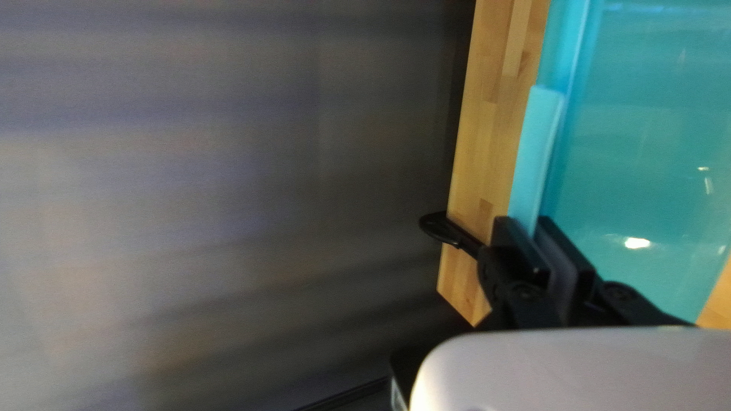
### What distance separates the surface at 73,166 from the camera?
Approximately 21.3 in.

### Is it the surface at 493,169 or the surface at 560,332 that's closer to the camera?
The surface at 560,332.

### Q: distance between the surface at 183,134 and the surface at 40,167?
Approximately 7.1 in.

### What is the distance between the camera and the surface at 228,381?
Approximately 31.0 in.

